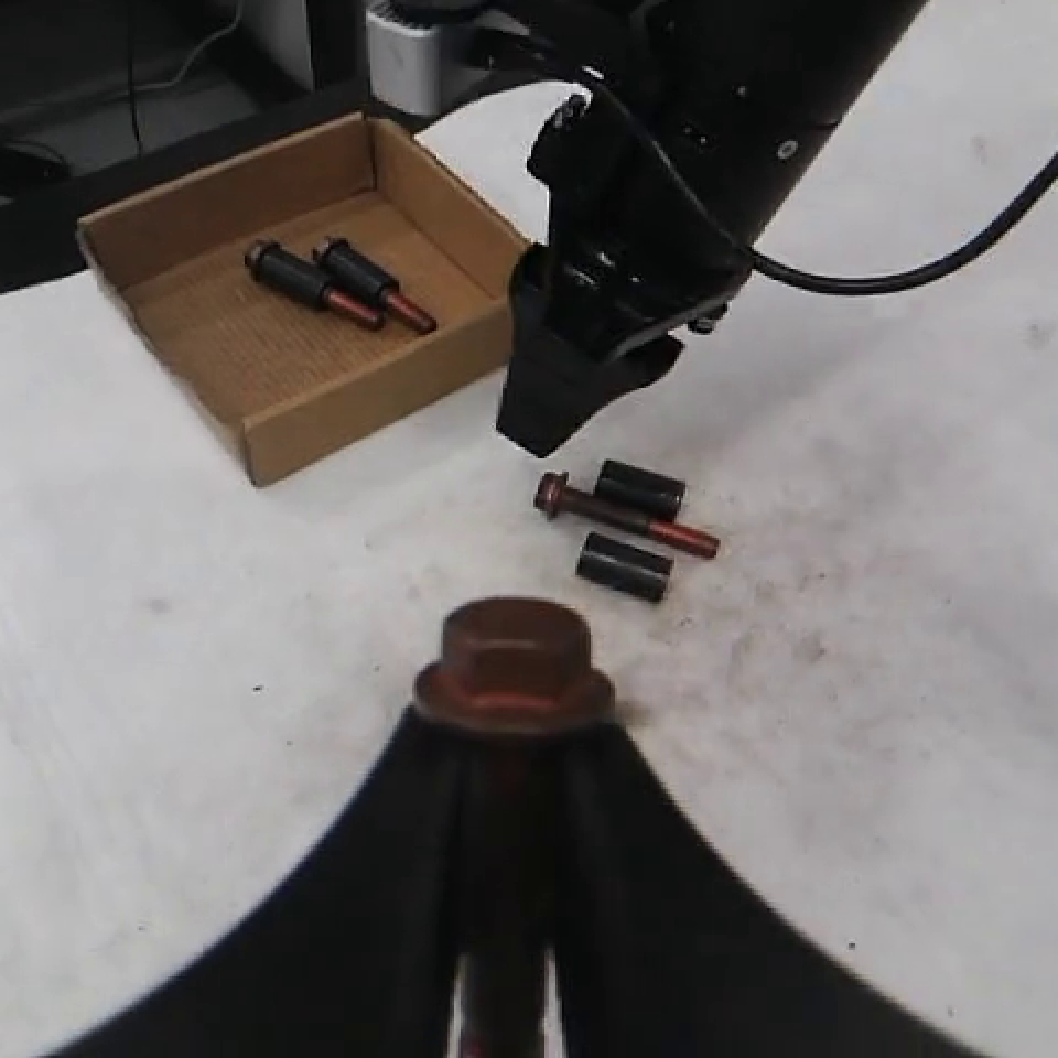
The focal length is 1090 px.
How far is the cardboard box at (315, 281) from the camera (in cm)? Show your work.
Real size ≈ 16.3 cm
Edge pixels: (161, 359), (479, 200)
Size in pixels = √((479 − 161)² + (359 − 200)²) = 356 px
Distance = focal length × real size ÷ size in pixels = 1090 × 16.3 ÷ 356 = 49.9 cm
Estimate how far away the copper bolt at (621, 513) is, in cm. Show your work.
Real size ≈ 7.2 cm
Edge pixels: (539, 491), (718, 539)
Size in pixels = √((718 − 539)² + (539 − 491)²) = 185 px
Distance = focal length × real size ÷ size in pixels = 1090 × 7.2 ÷ 185 = 42.4 cm
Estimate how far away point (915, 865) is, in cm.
35.5
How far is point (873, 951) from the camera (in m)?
0.339
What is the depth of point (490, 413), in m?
0.477
